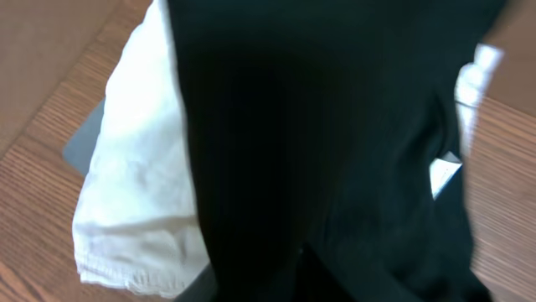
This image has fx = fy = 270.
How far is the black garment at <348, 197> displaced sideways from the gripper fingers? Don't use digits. Right by six centimetres
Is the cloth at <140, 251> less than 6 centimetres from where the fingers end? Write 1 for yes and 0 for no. 0
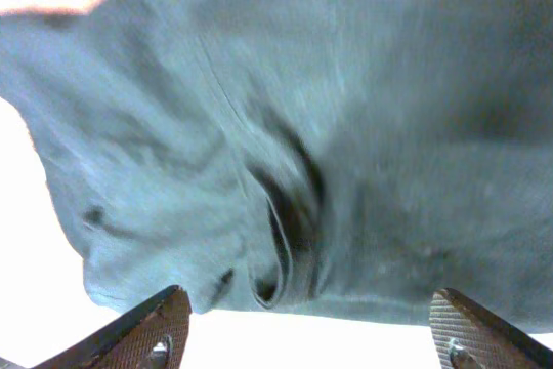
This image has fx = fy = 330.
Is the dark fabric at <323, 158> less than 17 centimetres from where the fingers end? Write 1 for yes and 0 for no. 1
